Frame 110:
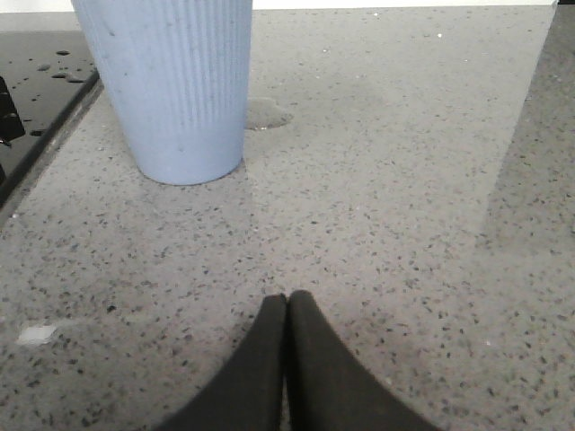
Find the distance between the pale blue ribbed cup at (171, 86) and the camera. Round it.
7 inches
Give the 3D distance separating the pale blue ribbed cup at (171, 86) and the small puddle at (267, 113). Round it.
4 inches
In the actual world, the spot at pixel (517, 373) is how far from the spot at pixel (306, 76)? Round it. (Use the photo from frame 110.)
10 inches
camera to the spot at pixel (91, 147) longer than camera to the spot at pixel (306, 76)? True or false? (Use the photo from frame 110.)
False
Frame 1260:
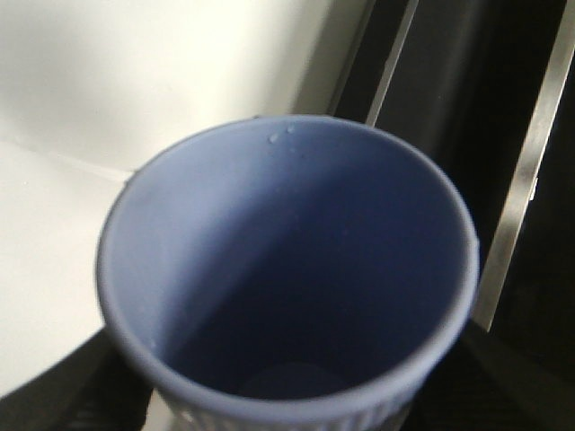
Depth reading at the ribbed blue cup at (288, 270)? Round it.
6 inches
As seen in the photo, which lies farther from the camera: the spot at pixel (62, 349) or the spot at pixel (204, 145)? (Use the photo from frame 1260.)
The spot at pixel (62, 349)
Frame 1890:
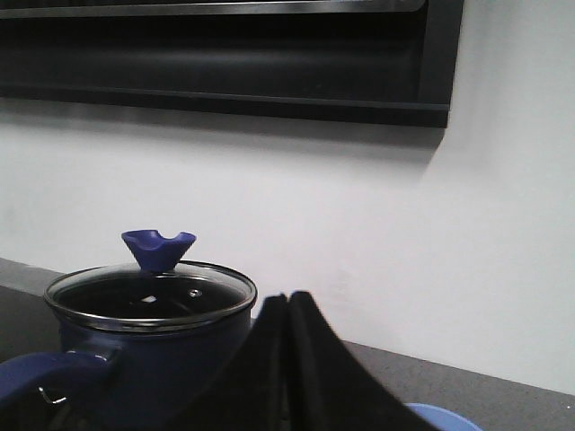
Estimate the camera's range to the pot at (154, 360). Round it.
13 inches
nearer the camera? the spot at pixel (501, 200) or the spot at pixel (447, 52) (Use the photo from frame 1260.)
The spot at pixel (501, 200)
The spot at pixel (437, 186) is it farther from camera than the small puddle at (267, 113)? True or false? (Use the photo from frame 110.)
False
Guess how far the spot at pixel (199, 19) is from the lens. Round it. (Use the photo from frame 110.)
7 inches
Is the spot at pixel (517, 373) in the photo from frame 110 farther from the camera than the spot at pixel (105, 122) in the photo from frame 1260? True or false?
False
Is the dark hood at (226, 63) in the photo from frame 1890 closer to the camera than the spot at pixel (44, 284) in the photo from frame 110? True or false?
False
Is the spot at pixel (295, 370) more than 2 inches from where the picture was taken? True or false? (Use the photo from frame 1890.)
True
